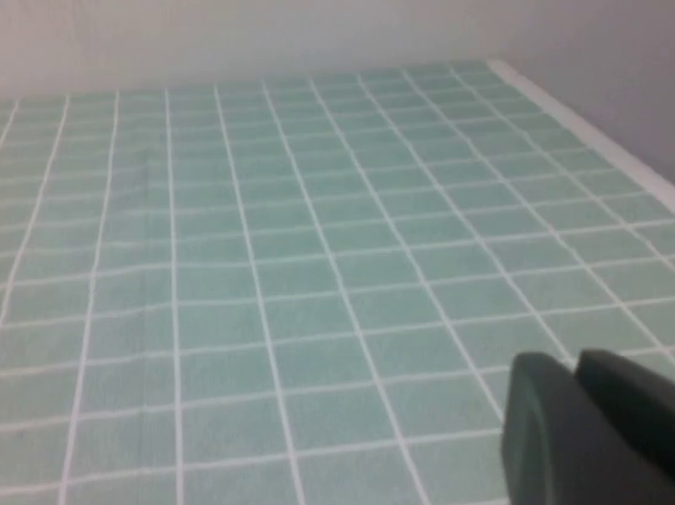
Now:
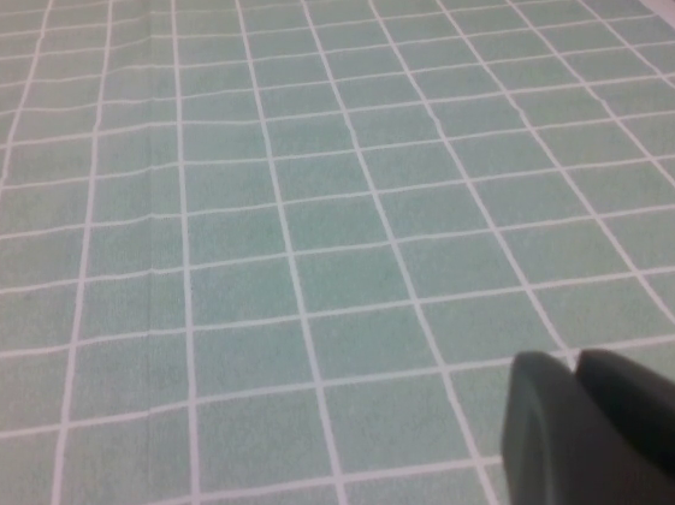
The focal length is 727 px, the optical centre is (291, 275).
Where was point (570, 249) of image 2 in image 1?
hidden
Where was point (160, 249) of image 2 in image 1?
[153, 386]
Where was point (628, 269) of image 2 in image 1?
hidden
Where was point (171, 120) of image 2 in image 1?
[166, 262]
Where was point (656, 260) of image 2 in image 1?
hidden
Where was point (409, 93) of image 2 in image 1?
[389, 239]
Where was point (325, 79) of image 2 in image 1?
[311, 225]
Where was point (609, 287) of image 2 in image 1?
hidden
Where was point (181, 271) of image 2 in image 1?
[173, 408]
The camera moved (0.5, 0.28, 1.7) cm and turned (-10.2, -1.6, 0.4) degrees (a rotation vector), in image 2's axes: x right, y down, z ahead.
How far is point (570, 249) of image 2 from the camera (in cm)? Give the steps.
In image 1: hidden, so can't triangulate
Depth ≈ 34.1 cm
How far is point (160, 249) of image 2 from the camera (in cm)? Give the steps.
In image 1: (153, 386)
Lens distortion: small
With the camera's turn undone = (153, 386) rotated by (10.2, 1.6, -0.4) degrees = (176, 256)
Shift in x = 176 - 160 = 16 px
Pixels from centre = 176 - 291 = -115 px
Depth = (focal length × move right - pixels from centre × move ahead) / shift = (727 × 0.5 - (-115) × 1.7) / 16 = (363.5 - (-195.5)) / 16 = 559 / 16 = 34.9 cm
